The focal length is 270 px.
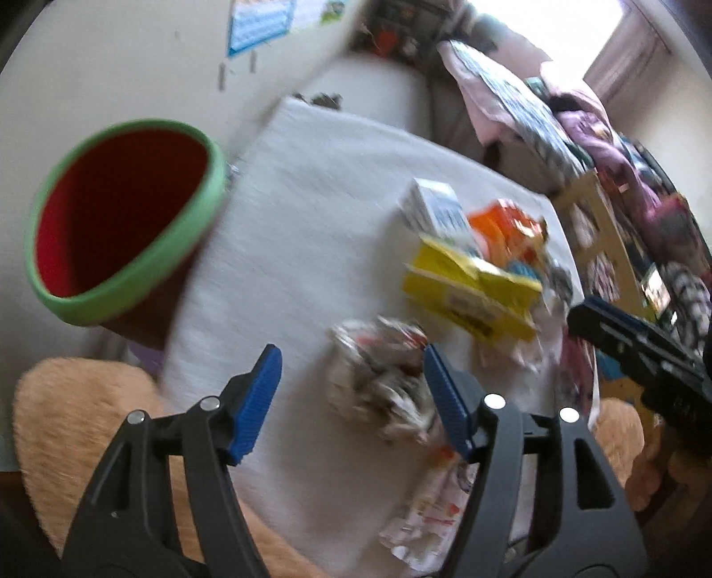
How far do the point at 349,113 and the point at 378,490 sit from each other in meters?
1.392

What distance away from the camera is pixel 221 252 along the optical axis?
0.206 meters

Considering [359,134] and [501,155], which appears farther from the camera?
[501,155]

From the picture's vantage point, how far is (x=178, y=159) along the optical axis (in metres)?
0.259

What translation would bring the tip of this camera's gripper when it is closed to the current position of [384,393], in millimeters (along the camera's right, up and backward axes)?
(18, -35, -29)

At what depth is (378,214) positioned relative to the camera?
275mm

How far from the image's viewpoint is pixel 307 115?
12.62 inches

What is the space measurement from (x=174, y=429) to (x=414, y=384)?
14.4cm

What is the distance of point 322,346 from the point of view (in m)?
0.200

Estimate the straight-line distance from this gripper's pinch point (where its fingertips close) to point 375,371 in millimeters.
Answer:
50

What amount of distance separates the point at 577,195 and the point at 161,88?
103.2 centimetres

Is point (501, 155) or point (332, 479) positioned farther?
point (501, 155)

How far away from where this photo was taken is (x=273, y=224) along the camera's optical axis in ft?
0.763

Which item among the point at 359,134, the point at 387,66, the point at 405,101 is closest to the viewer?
the point at 359,134

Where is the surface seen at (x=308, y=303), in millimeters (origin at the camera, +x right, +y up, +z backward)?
(-36, -18, -211)

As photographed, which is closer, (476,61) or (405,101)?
(476,61)

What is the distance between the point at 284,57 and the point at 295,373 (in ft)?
3.735

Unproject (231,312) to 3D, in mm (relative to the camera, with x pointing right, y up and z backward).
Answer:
(-92, -23, -189)

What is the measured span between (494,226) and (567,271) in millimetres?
140

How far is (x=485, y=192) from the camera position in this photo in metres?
0.364

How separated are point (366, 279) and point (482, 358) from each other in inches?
5.19

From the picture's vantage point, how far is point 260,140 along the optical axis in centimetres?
27.5

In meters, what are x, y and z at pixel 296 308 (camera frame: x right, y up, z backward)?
(-0.045, -0.021, -0.207)

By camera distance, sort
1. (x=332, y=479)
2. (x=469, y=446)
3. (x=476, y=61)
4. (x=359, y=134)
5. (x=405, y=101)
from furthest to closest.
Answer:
(x=405, y=101) → (x=476, y=61) → (x=359, y=134) → (x=332, y=479) → (x=469, y=446)

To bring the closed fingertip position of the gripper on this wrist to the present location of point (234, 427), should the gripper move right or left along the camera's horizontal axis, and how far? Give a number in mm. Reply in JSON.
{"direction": "left", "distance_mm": 35}

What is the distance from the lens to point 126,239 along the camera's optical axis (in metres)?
0.299

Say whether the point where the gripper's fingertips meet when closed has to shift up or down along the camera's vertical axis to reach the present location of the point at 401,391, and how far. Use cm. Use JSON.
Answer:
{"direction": "down", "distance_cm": 3.5}
